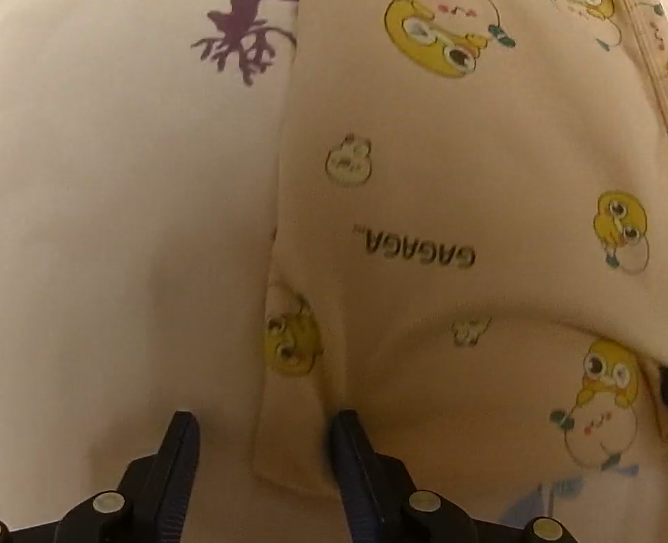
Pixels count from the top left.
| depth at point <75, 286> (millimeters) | 120 |
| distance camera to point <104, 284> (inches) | 4.8 |
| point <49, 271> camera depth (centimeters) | 11.9 |
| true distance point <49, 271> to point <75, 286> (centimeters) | 1.2 |
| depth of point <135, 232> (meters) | 0.128 |
